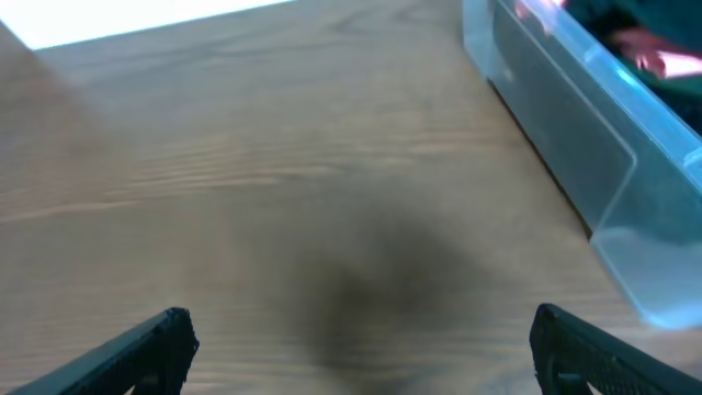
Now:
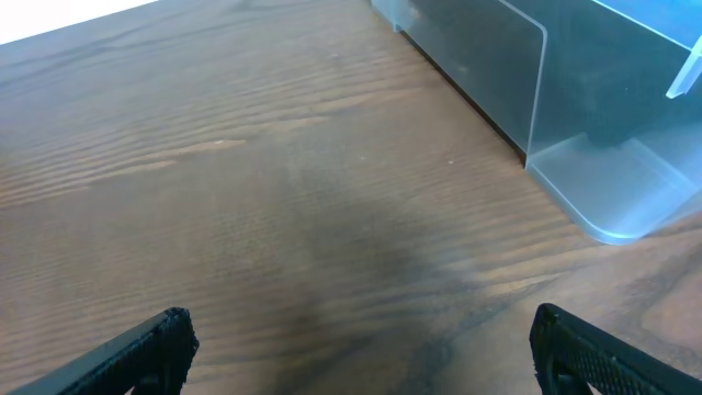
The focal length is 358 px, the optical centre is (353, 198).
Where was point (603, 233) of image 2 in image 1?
[650, 316]
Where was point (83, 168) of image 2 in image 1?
[203, 172]
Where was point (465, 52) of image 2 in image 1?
[553, 130]
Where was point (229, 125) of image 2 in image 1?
[328, 152]
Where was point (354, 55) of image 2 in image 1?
[443, 99]
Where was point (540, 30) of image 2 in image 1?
[631, 157]
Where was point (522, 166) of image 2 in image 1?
[587, 240]
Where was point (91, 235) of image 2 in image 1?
[213, 235]
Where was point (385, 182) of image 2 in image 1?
[462, 233]
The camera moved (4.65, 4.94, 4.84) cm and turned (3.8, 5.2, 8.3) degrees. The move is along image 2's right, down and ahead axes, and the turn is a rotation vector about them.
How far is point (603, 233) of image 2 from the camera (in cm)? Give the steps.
Match in image 1: (650, 316)
Lens distortion: small
With the camera's turn undone = (650, 316) rotated by (-3.8, -5.2, -8.3) degrees = (618, 294)
Shift in y = 294 - 233 = 61 px
Pixels from centre = 294 - 198 = 96 px
Depth = (focal length · move down - pixels from centre · move ahead) / shift = (358 · 4.94 - 96 · 4.84) / 61 = (1768.52 - 464.64) / 61 = 1303.88 / 61 = 21.4 cm
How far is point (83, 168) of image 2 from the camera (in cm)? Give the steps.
Match in image 1: (203, 172)
Lens distortion: small
With the camera's turn undone = (203, 172) rotated by (-3.8, -5.2, -8.3) degrees = (163, 220)
Shift in x = 163 - 83 = 80 px
Pixels from centre = 163 - 353 = -190 px
Depth = (focal length · move right - pixels from centre · move ahead) / shift = (358 · 4.65 - (-190) · 4.84) / 80 = (1664.7 - (-919.6)) / 80 = 2584.3 / 80 = 32.3 cm
